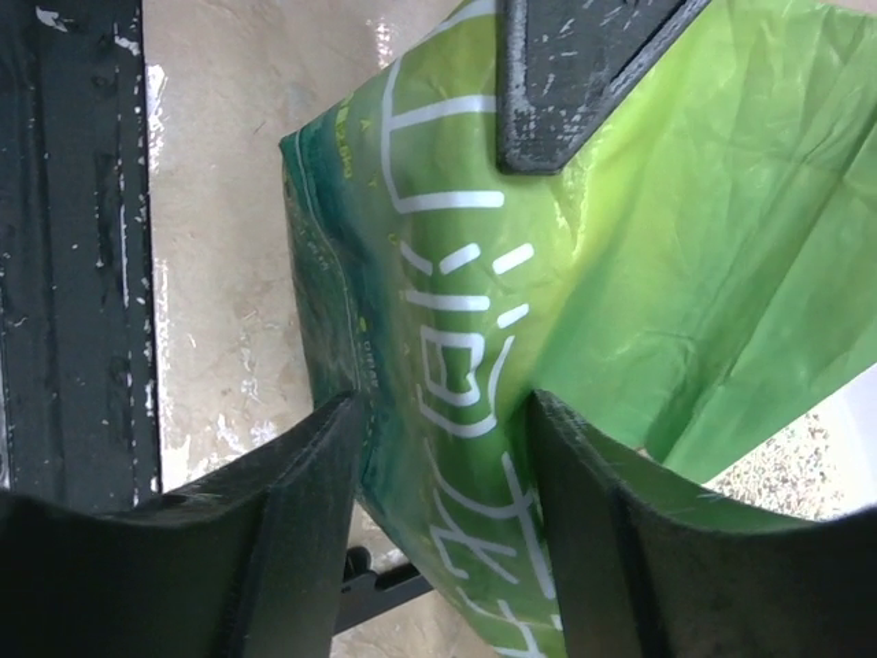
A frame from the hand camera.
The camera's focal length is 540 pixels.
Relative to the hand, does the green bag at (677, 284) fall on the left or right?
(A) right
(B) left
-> (A)
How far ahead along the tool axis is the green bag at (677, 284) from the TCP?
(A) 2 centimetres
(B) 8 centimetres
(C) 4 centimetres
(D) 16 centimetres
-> (A)
